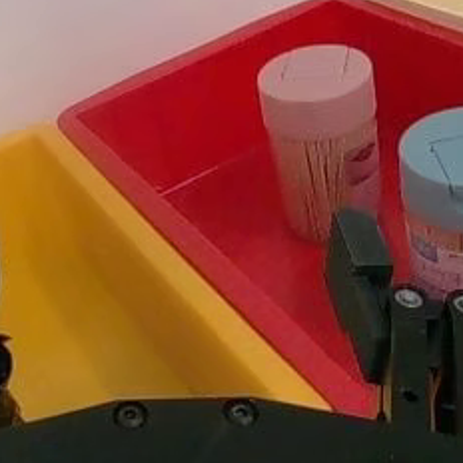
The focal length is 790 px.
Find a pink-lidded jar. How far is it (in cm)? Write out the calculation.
Pixel: (320, 86)
Endpoints: (272, 149), (376, 135)
Size in the image = √((376 − 272)² + (149 − 135)²) = 105 px
Physical size ≈ 4.6 cm
Distance = focal length × physical size ÷ size in the image = 790 × 4.6 ÷ 105 = 34.6 cm
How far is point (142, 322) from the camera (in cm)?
34.0
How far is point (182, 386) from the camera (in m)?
0.32
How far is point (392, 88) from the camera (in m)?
0.41
